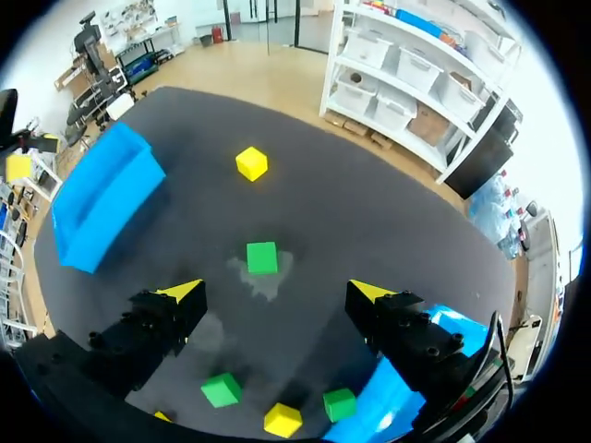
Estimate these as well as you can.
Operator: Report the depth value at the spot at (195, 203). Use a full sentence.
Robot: From the lens, the spot at (195, 203) is about 24.8 centimetres away.
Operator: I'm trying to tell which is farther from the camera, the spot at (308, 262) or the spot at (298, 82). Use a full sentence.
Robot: Of the spot at (308, 262) and the spot at (298, 82), the one with the larger depth is the spot at (298, 82).
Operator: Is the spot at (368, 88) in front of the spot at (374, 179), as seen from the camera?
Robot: no
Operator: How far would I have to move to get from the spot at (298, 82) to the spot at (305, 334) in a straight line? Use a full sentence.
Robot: The actual distance between the spot at (298, 82) and the spot at (305, 334) is close to 209.4 centimetres.
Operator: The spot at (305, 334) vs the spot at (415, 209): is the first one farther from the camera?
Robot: no
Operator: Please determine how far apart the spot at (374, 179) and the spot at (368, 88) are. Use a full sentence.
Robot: The spot at (368, 88) lies at a distance from the spot at (374, 179) of about 115.6 centimetres.
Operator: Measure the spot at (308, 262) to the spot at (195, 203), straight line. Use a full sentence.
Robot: The 3D distance between the spot at (308, 262) and the spot at (195, 203) comes to 16.8 centimetres.
